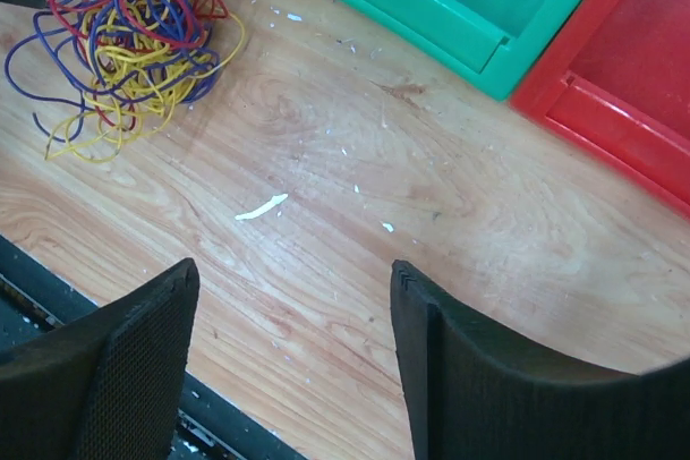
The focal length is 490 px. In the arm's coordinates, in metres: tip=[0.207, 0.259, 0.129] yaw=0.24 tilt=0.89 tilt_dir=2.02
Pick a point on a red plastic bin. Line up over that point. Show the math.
Red plastic bin: at (661, 81)
Spot straight below the gripper: (360, 244)
Error right in the image ≈ 0.141 m
Error up in the image ≈ 0.078 m
Image right, in the arm's axes = (cos(yaw), sin(yaw)) = (cos(0.24), sin(0.24)) = (0.971, 0.238)
Image up, in the arm's axes = (-sin(yaw), cos(yaw)) = (-0.238, 0.971)
Move = error right × image right + error up × image up = 0.141 × (0.971, 0.238) + 0.078 × (-0.238, 0.971) = (0.118, 0.109) m
Target = tip + move = (0.207, 0.259) + (0.118, 0.109) = (0.325, 0.368) m
Length of the move = √(0.118² + 0.109²) = 0.161 m
Already lined up (within 0.02 m)? 0.161 ≥ 0.02, so no
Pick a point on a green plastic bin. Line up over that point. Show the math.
Green plastic bin: at (497, 6)
Spot straight below the gripper: (360, 244)
Error right in the image ≈ 0.069 m
Error up in the image ≈ 0.119 m
Image right, in the arm's axes = (cos(yaw), sin(yaw)) = (cos(0.24), sin(0.24)) = (0.971, 0.238)
Image up, in the arm's axes = (-sin(yaw), cos(yaw)) = (-0.238, 0.971)
Move = error right × image right + error up × image up = 0.069 × (0.971, 0.238) + 0.119 × (-0.238, 0.971) = (0.039, 0.132) m
Target = tip + move = (0.207, 0.259) + (0.039, 0.132) = (0.246, 0.391) m
Length of the move = √(0.039² + 0.132²) = 0.138 m
Already lined up (within 0.02 m)? 0.138 ≥ 0.02, so no
